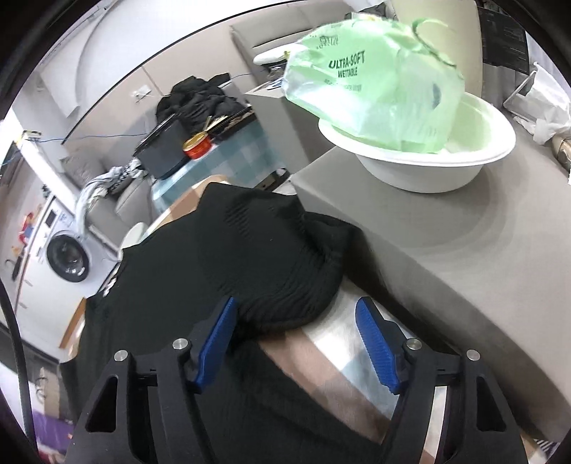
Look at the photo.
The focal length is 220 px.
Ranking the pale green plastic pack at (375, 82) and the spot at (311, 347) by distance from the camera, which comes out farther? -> spot at (311, 347)
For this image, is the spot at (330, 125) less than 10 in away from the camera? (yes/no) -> yes
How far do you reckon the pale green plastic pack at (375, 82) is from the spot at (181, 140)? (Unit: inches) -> 39.2
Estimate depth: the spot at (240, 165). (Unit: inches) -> 36.8
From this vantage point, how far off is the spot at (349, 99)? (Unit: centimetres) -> 10.9
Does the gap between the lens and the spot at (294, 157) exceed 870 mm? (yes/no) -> no
